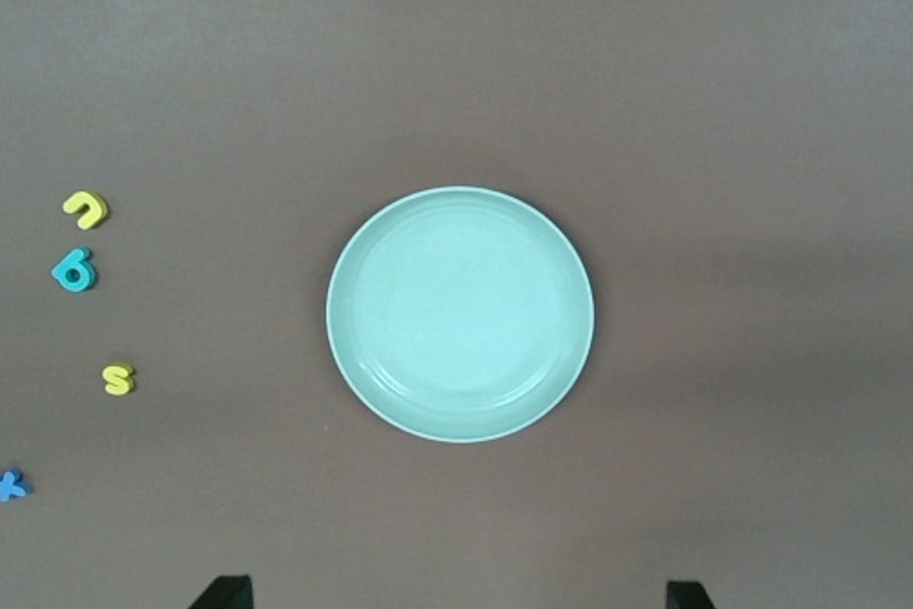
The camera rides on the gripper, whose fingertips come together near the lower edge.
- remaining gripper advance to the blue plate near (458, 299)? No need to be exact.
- 388 mm.
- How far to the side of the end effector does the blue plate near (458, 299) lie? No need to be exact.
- Left: 27 mm.
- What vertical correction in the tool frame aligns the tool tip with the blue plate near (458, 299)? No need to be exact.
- Up: 46 mm.
